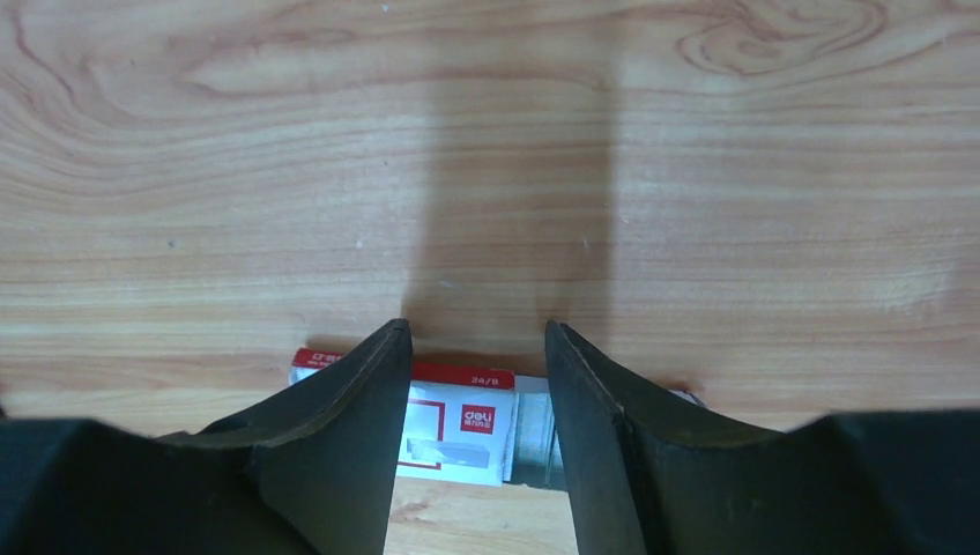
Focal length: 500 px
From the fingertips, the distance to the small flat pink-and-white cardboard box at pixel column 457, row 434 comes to 3.1 cm.
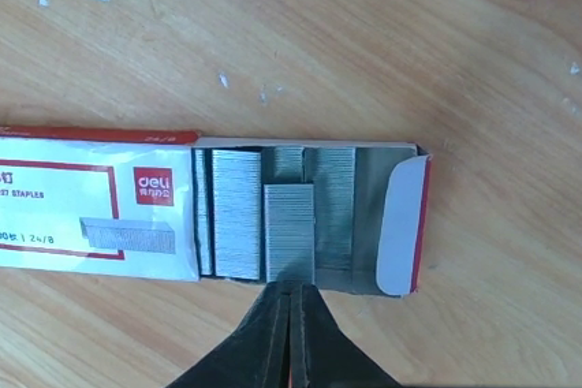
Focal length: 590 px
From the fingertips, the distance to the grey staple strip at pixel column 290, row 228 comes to 1.8 cm.
